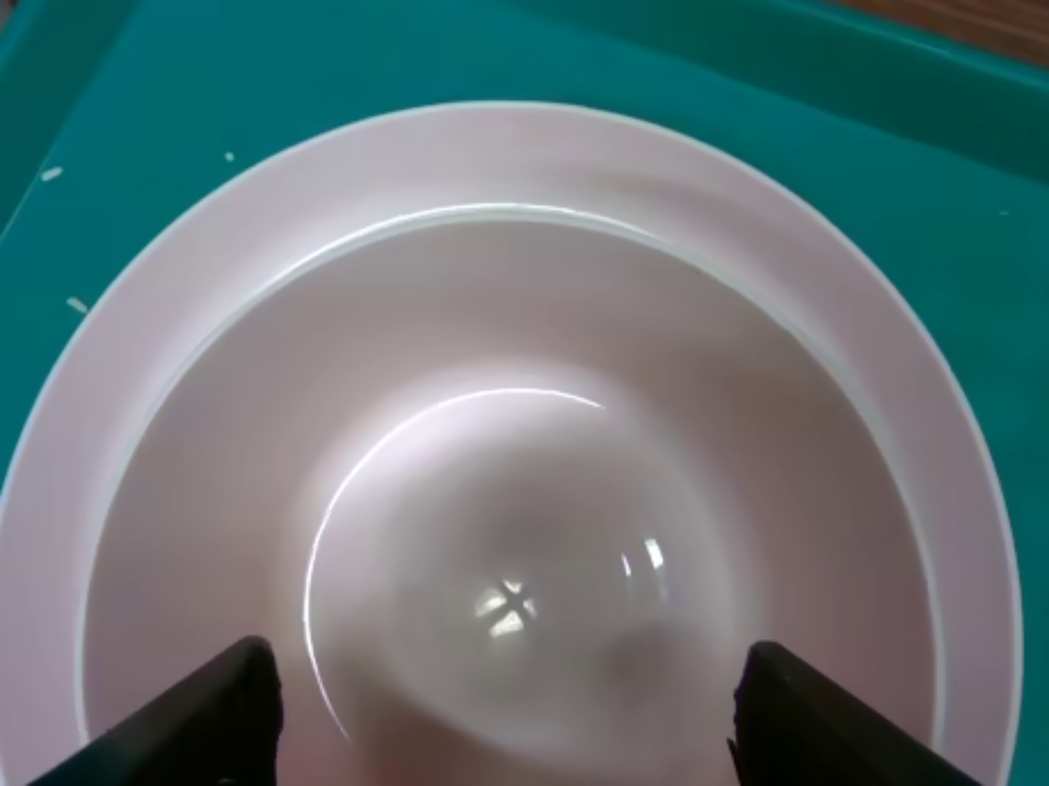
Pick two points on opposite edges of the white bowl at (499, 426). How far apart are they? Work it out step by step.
Real span ≈ 18.0 cm
Edges: (14, 462), (988, 462)
Span in pixels = 988 − 14 = 974 px
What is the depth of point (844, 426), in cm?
13.8
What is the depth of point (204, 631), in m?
0.15
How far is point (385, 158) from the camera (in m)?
0.15
